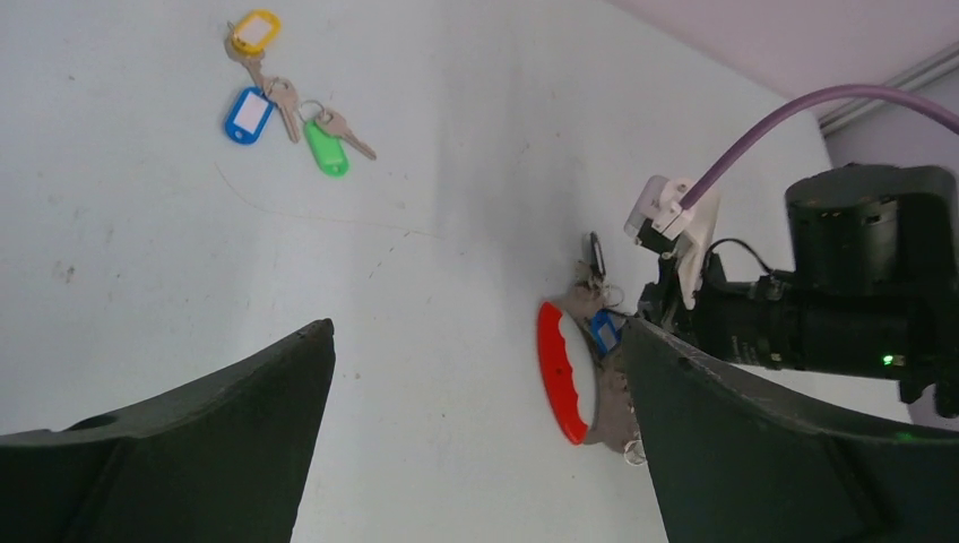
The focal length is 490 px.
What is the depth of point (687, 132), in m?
0.62
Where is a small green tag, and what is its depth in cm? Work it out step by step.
Pixel: (325, 144)
Edges: (315, 123), (339, 176)
Span in pixels = √((339 − 315)² + (176 − 123)²) = 58 px
True span ≈ 4.5 cm
Depth = focal length × true span / span in pixels = 490 × 4.5 / 58 = 38.0 cm
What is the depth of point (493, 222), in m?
0.42
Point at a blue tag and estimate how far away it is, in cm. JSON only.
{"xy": [251, 112], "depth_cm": 34.5}
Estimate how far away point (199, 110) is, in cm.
33.0
